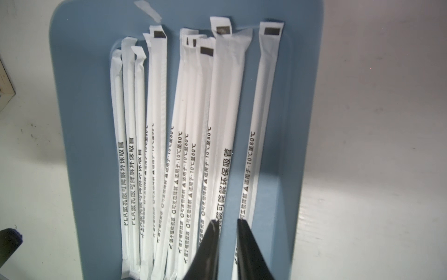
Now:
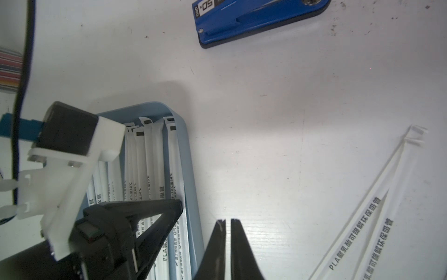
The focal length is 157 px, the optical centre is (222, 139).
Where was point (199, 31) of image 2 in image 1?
out of view
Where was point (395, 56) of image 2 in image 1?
out of view
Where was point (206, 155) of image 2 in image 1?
[318, 112]
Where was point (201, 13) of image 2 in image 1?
out of view
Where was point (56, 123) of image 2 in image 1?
moved
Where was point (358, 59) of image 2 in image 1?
out of view
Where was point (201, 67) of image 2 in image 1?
out of view
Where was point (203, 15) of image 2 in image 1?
out of view
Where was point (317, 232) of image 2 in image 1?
out of view
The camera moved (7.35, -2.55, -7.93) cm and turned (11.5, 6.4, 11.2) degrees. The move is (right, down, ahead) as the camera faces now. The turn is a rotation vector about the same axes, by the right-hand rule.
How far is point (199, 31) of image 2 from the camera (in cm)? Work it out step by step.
In image 1: out of view, so can't triangulate
Depth by eye ~ 17.6 cm
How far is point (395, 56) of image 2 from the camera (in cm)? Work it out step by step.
In image 1: out of view, so can't triangulate
Depth by eye ~ 16.5 cm
